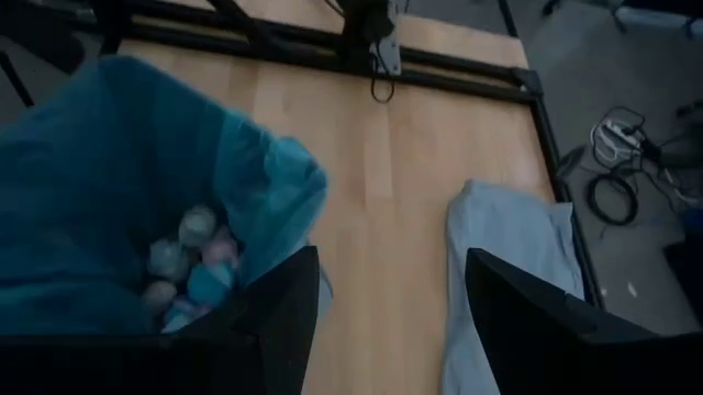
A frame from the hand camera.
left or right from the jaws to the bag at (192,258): left
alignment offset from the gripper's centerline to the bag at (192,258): 18.7 centimetres left / 13.9 centimetres down
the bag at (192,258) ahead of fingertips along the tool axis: 24.0 centimetres
